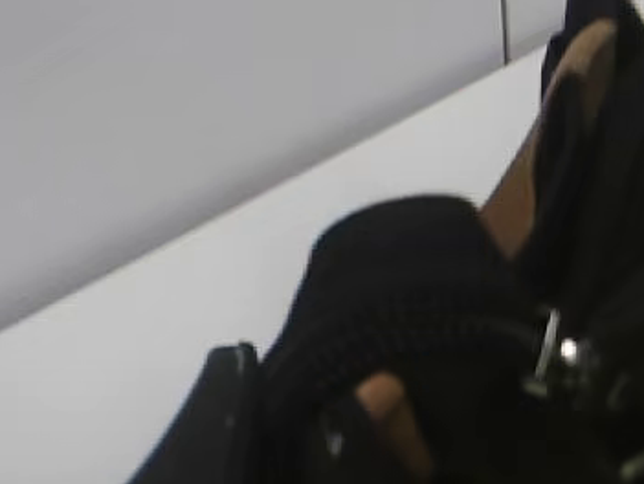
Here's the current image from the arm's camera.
(1) Looking at this photo, what's the depth of the pale panelled wall near (125,6)? Report lengths in inches. Round it.
Solution: 17
(2) Tell me the distance from the viewpoint to point (180,175). Report lengths in inches. Round it.
Solution: 20
(3) Say the depth of point (202,149). Report lengths in inches. Round it.
Solution: 20
(4) Which one is deeper in the image, point (59,314) or point (505,52)?
Solution: point (505,52)
